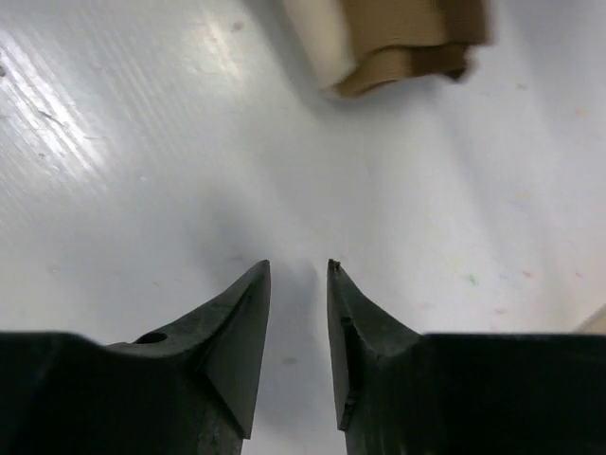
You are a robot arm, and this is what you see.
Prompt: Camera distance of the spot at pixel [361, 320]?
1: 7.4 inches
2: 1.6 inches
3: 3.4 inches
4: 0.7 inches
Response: 3

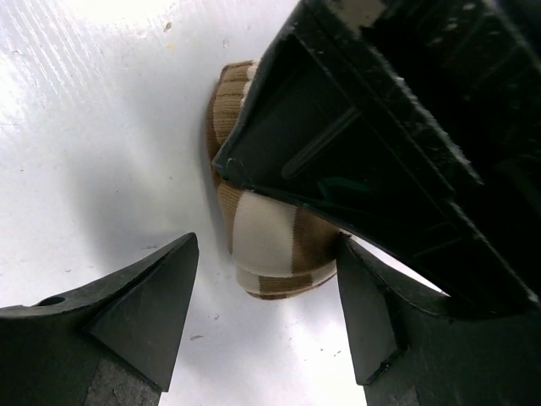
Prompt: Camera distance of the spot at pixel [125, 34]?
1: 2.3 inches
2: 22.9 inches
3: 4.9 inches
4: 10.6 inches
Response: 3

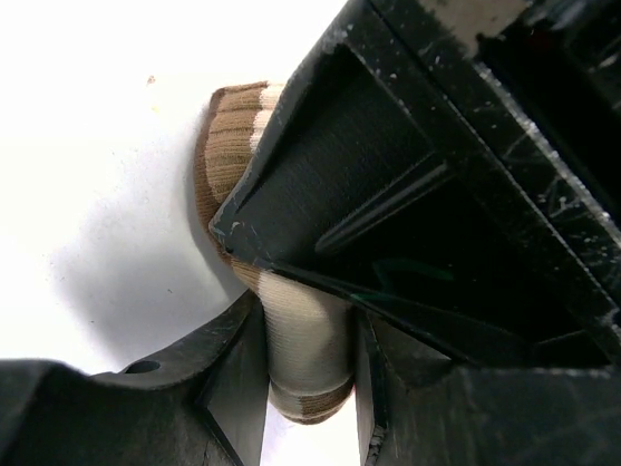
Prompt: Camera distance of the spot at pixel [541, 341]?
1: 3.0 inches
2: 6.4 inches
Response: 1

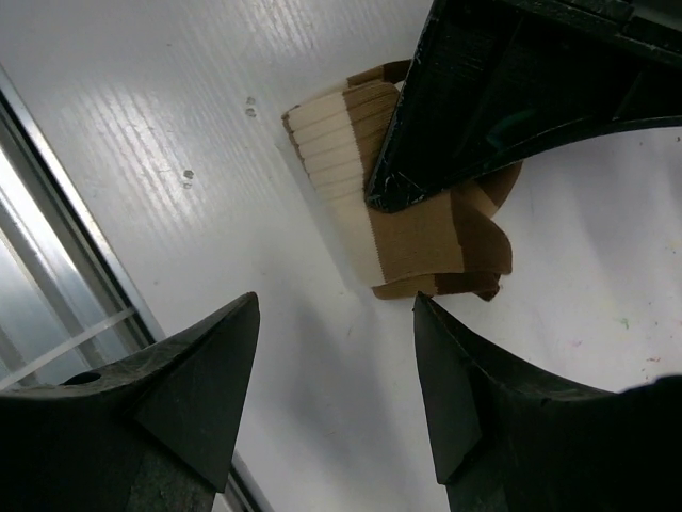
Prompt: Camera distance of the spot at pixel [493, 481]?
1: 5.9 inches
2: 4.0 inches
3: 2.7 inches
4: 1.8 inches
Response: 3

